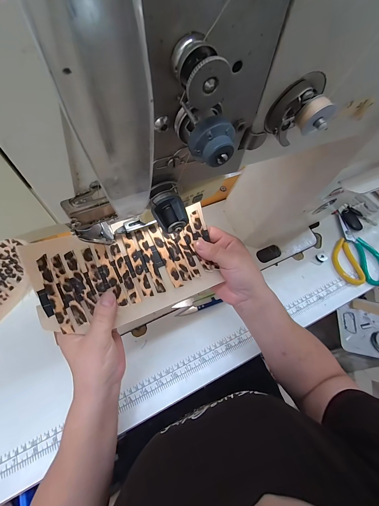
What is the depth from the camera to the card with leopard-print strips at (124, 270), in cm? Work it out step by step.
Edges: (37, 313), (219, 269)
Real size across the line of sight ≈ 21.3 cm
Size in pixels = √((219 - 37)² + (313 - 269)²) = 187 px
Focal length ≈ 240 px
Depth = focal length × real size / size in pixels = 240 × 21.3 / 187 = 27.3 cm
